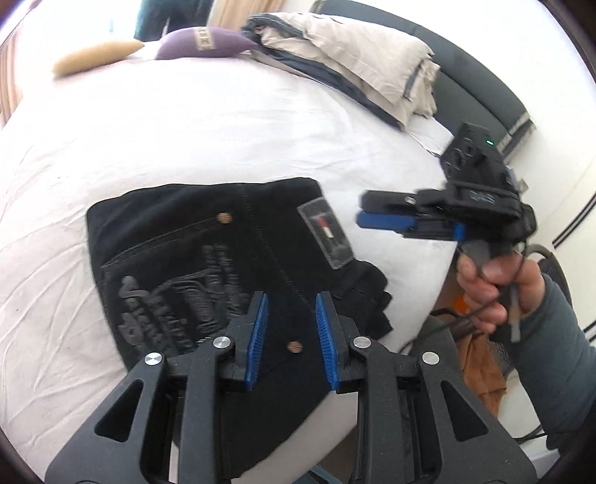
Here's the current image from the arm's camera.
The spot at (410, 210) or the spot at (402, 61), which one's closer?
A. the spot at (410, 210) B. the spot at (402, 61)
A.

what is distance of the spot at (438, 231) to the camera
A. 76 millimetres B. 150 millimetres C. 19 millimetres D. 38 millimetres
B.

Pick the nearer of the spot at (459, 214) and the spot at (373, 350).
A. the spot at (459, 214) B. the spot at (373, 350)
B.

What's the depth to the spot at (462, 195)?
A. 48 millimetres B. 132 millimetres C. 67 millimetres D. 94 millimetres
B.

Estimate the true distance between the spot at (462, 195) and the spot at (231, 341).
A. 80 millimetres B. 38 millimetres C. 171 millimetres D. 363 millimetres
C.

